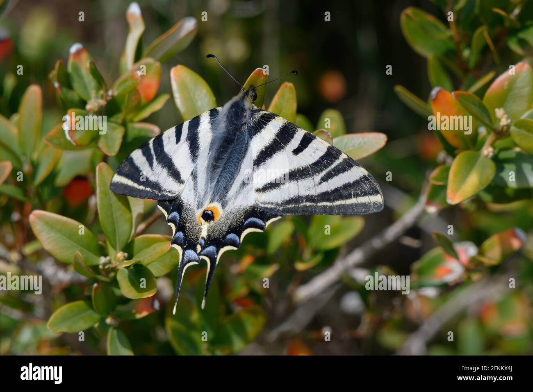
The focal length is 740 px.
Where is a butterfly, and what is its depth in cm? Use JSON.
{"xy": [240, 179], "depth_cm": 18.8}
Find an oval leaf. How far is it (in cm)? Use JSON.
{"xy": [30, 119], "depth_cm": 19.9}
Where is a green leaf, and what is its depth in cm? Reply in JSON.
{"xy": [112, 209], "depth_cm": 18.0}
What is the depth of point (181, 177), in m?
0.190
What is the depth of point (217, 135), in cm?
19.1
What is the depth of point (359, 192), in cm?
17.4
